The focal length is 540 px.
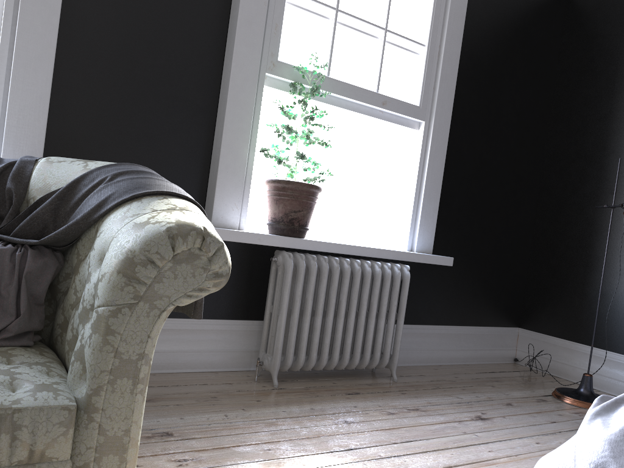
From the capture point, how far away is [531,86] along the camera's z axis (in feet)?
16.0

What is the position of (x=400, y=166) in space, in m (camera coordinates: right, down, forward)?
(0.72, -0.64, 4.40)

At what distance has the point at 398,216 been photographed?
436cm

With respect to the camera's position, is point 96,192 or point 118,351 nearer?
point 118,351

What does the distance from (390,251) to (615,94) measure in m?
2.51

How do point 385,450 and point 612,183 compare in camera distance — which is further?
point 612,183

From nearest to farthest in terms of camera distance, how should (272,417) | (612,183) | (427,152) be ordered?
(272,417), (427,152), (612,183)

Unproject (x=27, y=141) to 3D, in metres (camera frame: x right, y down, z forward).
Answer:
(-1.40, -0.51, 2.67)

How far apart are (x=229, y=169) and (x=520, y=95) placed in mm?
2943

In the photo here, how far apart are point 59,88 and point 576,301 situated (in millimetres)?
4238

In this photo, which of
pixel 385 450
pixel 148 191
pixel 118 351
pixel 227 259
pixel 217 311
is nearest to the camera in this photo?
pixel 118 351

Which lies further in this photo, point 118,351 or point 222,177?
point 222,177

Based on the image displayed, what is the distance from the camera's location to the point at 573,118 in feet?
15.9

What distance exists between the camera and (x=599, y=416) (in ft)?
5.76

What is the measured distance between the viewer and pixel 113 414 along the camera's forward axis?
4.89ft

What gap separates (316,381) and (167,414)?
116cm

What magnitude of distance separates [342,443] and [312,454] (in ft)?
0.72

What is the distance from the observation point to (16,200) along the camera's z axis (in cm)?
204

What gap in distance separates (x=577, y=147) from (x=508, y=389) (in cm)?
226

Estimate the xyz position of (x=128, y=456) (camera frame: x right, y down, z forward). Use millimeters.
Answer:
(-518, 596, 1524)

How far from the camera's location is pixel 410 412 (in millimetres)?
3137

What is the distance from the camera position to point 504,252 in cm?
489

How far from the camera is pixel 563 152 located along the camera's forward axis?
4890 millimetres
